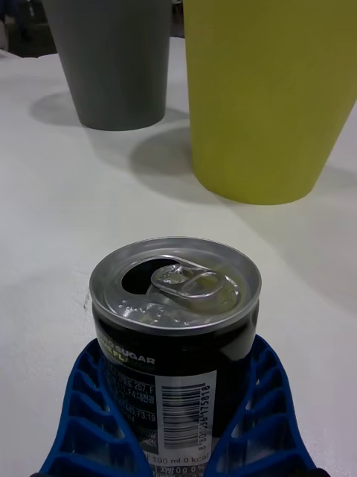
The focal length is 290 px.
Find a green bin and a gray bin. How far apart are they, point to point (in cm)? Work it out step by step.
Green bin: pixel (268, 96), depth ~ 24.1 cm
Gray bin: pixel (111, 59), depth ~ 39.9 cm
Difference in the image plane ~ 21.0 cm
Depth difference = 39.9 - 24.1 = 15.8 cm
Total distance = sqrt(difference in the image plane**2 + depth difference**2) = sqrt(21.0**2 + 15.8**2) = 26.3 cm
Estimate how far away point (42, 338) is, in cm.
20.2
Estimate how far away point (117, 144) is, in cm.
43.5
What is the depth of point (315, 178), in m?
0.327
